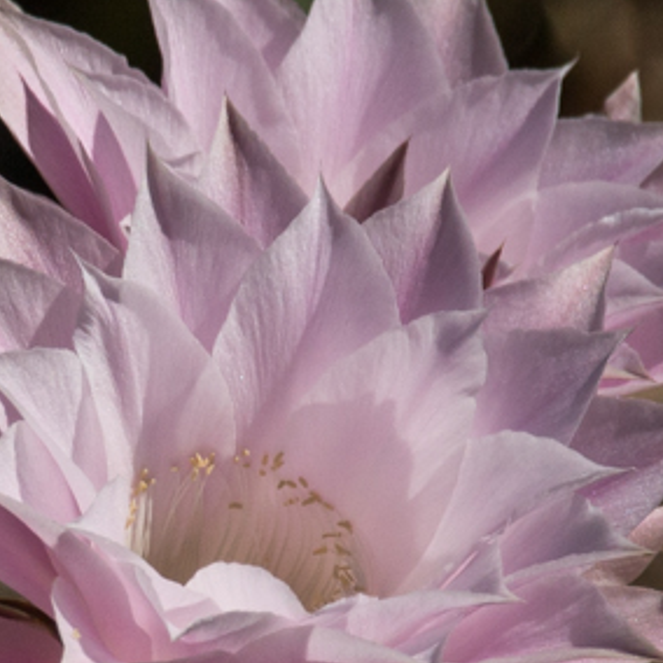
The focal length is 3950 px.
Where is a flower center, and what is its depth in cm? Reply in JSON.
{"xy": [243, 521], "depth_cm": 37.4}
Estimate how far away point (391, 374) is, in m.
0.357
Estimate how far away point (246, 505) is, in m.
0.372
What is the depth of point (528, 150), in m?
0.375
